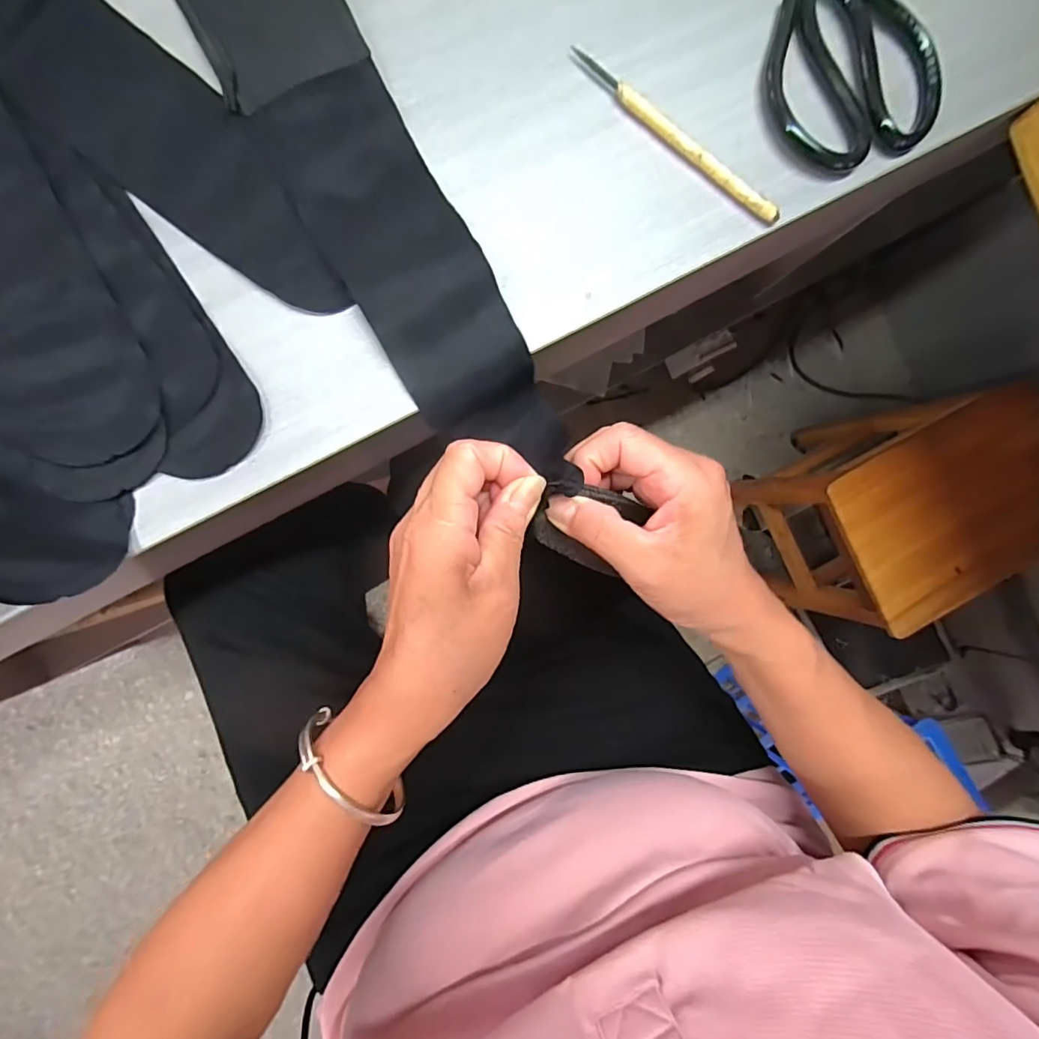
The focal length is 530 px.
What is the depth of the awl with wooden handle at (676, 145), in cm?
30.1
